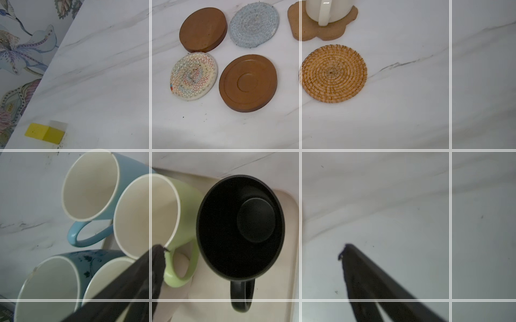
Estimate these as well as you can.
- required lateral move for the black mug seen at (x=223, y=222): left
